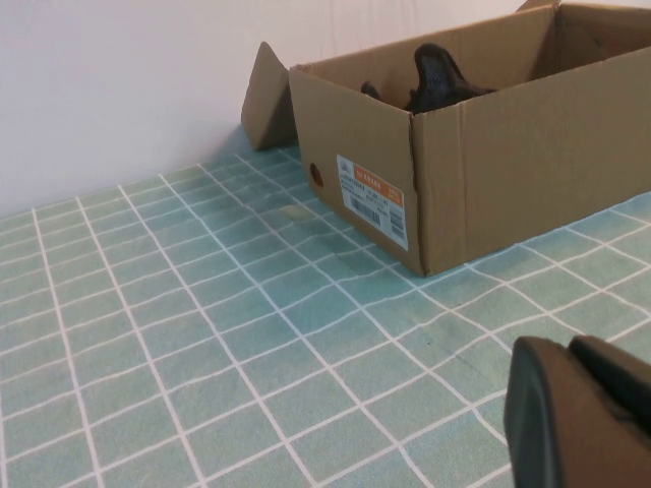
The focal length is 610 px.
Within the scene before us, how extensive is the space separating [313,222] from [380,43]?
335mm

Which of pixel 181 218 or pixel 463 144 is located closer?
pixel 463 144

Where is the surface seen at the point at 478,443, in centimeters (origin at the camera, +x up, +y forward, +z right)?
(-9.4, 30.3, 7.7)

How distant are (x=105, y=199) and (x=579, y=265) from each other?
47.3cm

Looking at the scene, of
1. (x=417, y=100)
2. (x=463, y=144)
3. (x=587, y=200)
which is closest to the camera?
(x=463, y=144)

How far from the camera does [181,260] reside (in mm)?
515

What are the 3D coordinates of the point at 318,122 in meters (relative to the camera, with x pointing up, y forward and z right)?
(0.110, 0.519, -0.002)

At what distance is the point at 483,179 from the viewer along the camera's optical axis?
16.47 inches

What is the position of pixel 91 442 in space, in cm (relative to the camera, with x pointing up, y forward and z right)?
(-10.7, 34.6, -12.9)

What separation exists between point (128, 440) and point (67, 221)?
343 millimetres

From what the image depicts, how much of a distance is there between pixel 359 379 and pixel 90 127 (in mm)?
449

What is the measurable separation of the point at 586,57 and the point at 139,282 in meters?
0.493

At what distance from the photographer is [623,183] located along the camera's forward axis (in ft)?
1.610

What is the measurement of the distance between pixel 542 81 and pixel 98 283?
0.366m

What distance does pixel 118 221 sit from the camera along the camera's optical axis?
60.4 cm

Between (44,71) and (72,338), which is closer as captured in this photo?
(72,338)

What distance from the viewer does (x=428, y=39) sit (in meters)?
0.609

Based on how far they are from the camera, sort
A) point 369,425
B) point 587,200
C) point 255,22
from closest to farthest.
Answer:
point 369,425 < point 587,200 < point 255,22

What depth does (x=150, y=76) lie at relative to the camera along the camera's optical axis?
66.0 cm

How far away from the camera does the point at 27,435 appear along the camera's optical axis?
35.8cm

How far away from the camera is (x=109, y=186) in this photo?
686 millimetres

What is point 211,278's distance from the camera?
48.2 cm

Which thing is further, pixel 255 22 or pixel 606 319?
pixel 255 22
